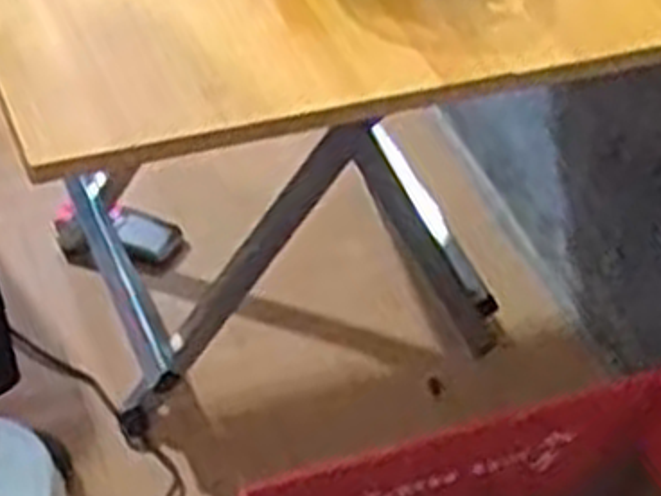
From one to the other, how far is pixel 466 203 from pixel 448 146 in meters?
0.07

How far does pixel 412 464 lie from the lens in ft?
3.30

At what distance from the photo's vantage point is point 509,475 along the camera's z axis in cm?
105.1

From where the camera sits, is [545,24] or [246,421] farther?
[246,421]

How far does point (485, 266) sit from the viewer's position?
1467 mm

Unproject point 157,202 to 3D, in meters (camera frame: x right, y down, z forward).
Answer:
(-0.178, -0.047, 1.378)

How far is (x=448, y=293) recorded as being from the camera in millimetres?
1287

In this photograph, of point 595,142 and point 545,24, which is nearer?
point 545,24

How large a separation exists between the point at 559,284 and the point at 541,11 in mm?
566

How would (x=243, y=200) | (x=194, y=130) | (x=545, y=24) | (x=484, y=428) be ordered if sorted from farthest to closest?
(x=243, y=200) → (x=484, y=428) → (x=545, y=24) → (x=194, y=130)

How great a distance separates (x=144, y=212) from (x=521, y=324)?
420 mm

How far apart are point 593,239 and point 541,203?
0.08 meters

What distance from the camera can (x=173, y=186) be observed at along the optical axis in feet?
4.53

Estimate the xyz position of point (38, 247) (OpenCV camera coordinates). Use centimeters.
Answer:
(-31.3, -0.1, 143.3)

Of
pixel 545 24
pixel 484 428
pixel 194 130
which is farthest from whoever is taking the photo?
pixel 484 428

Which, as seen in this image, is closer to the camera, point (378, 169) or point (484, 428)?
point (484, 428)

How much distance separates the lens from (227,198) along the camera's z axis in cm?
138.3

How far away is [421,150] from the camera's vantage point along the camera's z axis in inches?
58.33

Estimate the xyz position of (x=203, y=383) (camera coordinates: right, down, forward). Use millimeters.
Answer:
(-119, 128, 1269)

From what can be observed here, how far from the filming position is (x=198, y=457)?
1234 millimetres

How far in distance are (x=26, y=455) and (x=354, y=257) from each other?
2.155ft

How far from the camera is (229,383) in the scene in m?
1.29

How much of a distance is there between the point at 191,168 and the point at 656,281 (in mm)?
467
